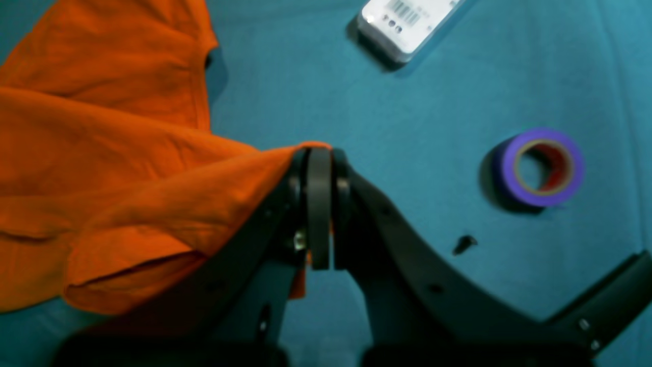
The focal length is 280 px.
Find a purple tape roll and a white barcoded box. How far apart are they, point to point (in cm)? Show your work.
Purple tape roll: at (542, 140), depth: about 18.4 cm
White barcoded box: at (399, 23), depth: about 18.8 cm
Offset in the image plane: about 12.3 cm
Depth offset = 18.8 - 18.4 = 0.4 cm
Total distance = sqrt(offset in the image plane^2 + depth offset^2) = sqrt(12.3^2 + 0.4^2) = 12.3 cm
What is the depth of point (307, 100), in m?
0.205
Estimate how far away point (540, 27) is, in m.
0.204
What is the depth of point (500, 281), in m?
0.197
